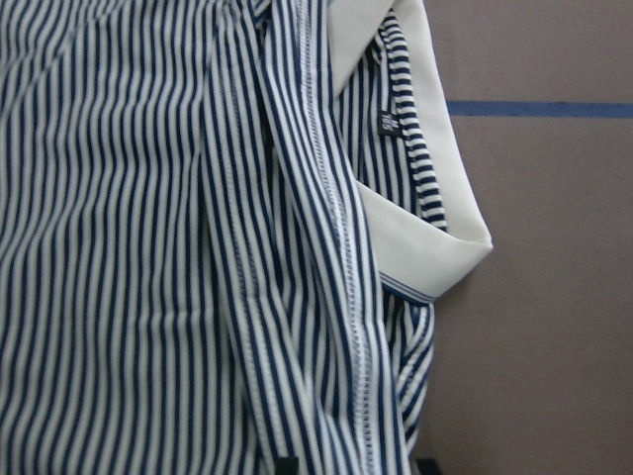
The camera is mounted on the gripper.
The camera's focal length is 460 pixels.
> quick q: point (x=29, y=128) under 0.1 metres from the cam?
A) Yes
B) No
B
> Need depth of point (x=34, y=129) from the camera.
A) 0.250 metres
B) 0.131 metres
A
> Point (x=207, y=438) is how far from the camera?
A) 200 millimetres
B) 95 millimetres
A
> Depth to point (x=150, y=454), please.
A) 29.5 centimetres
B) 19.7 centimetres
B
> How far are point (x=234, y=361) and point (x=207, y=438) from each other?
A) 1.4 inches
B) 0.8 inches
A
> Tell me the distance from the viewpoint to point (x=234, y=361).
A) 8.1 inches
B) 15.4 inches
A
